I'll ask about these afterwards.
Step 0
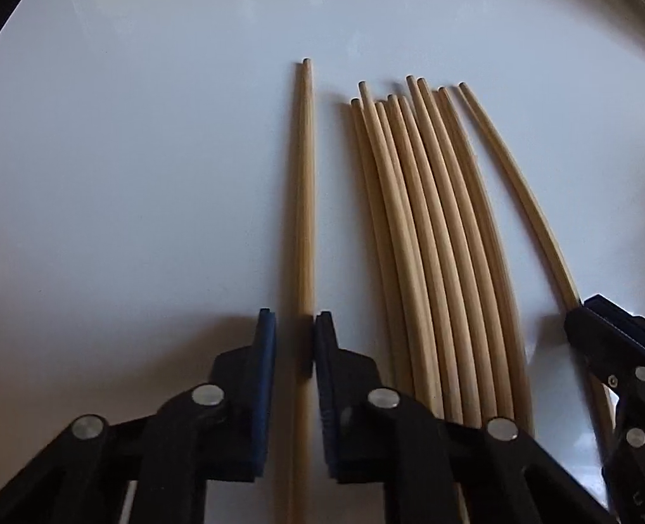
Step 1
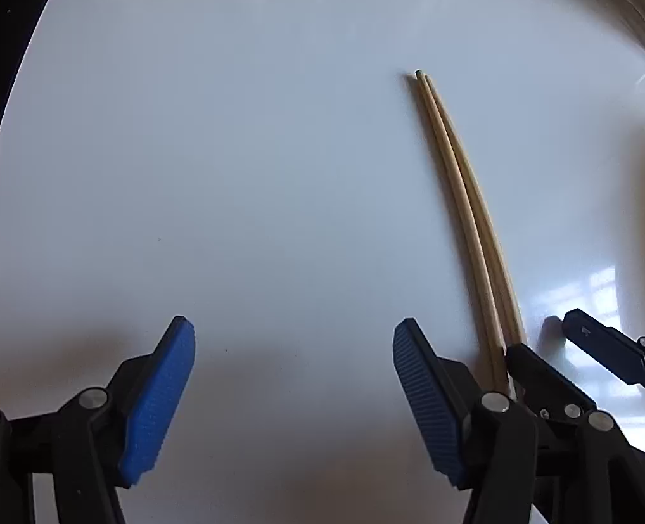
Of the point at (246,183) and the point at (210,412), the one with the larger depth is the point at (246,183).
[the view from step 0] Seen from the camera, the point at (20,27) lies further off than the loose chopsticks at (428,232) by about 2.8 centimetres.
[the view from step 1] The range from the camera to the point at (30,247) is 14.8 centimetres.
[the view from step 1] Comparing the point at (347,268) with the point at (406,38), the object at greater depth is the point at (406,38).
